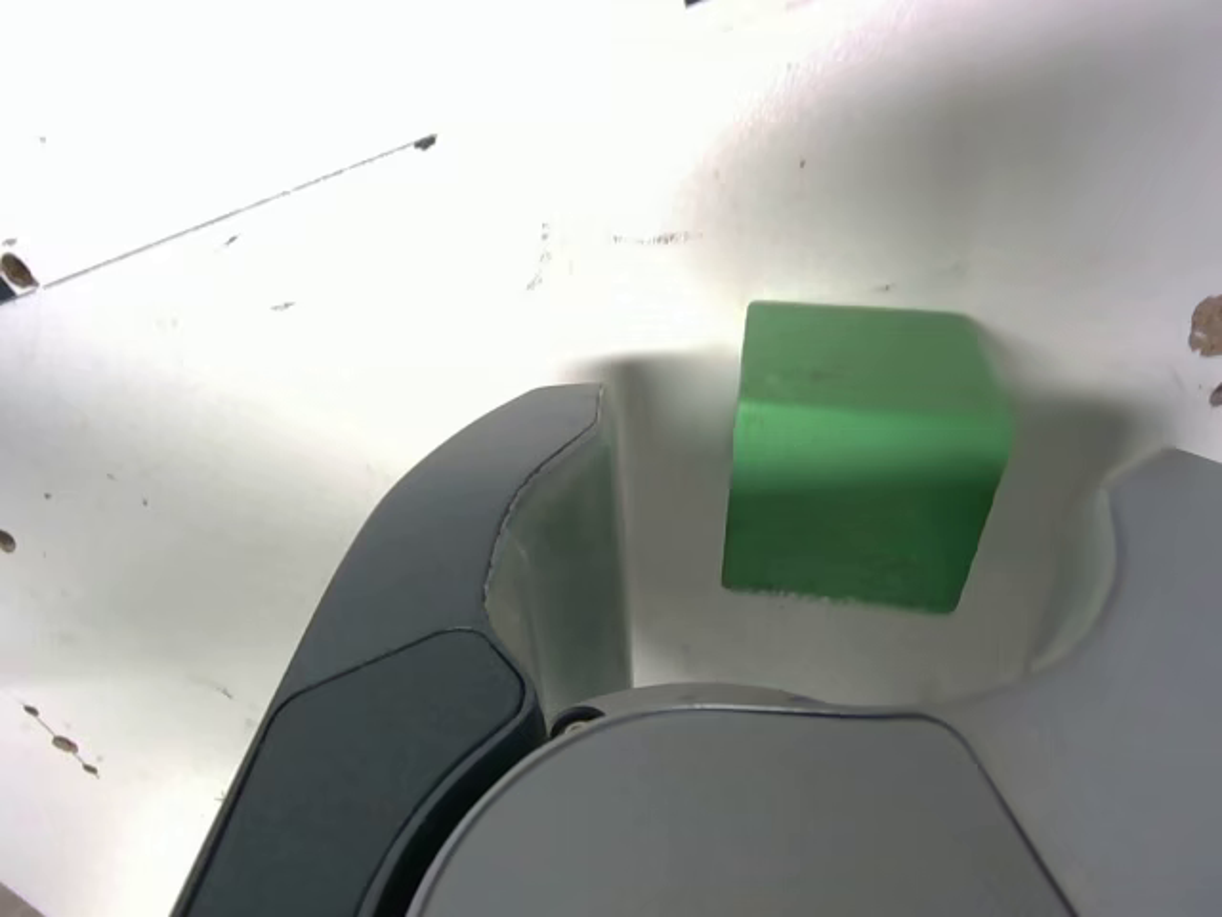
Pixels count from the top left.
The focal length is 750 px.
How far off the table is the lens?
14.0 cm
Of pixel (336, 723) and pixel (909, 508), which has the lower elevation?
pixel (909, 508)
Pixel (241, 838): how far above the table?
11.4 cm
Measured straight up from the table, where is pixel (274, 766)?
10.7 cm
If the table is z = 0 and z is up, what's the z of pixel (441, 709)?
10.0 cm
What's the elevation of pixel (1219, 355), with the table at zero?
0.0 cm
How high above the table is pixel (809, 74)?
0.0 cm
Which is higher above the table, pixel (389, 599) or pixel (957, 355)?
pixel (389, 599)
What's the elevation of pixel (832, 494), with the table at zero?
4.4 cm
